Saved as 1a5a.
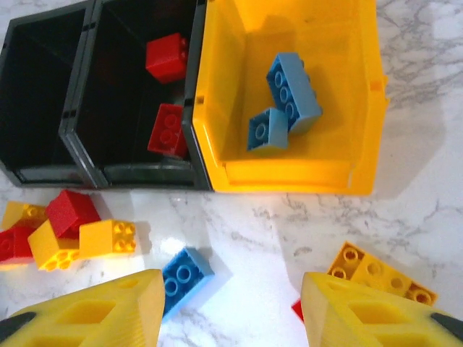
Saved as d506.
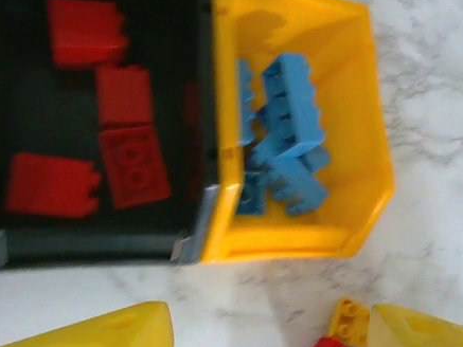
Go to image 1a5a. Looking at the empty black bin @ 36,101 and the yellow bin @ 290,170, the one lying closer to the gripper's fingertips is the yellow bin.
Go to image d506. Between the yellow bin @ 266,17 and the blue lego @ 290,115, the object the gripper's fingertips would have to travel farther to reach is the yellow bin.
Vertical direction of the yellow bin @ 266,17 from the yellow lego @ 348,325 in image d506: up
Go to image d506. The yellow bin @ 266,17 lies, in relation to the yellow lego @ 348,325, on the left side of it in the image.
